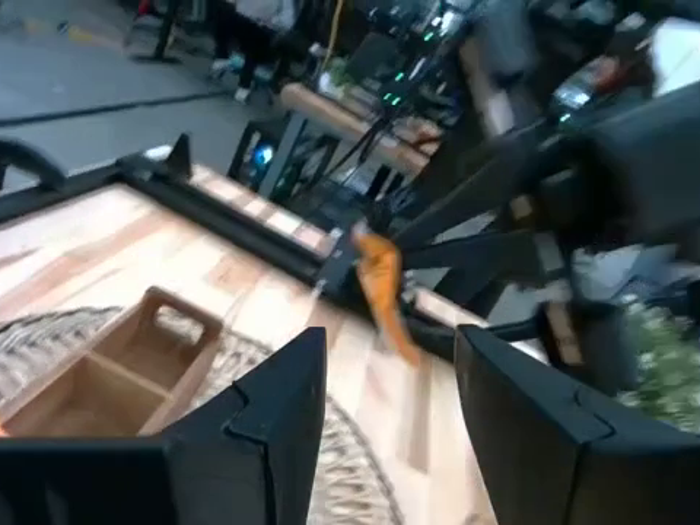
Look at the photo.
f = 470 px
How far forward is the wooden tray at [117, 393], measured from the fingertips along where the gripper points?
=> ~18.2 centimeters.
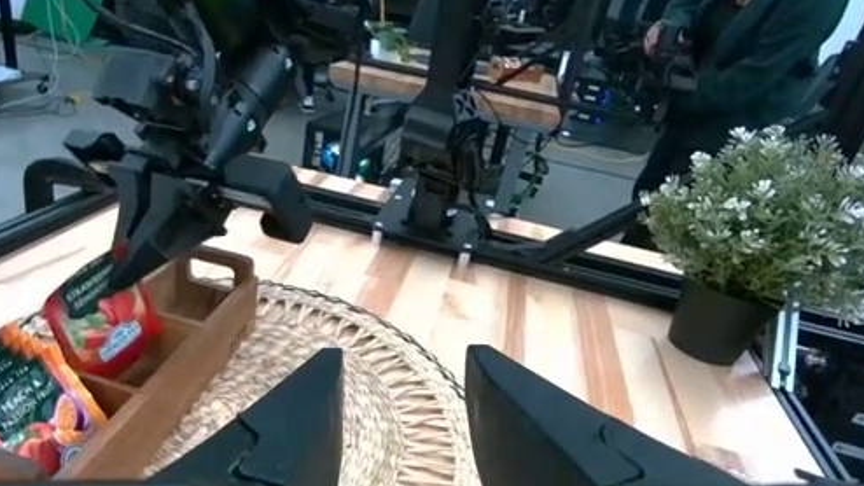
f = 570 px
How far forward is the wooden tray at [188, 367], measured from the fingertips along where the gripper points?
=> ~23.3 centimeters.
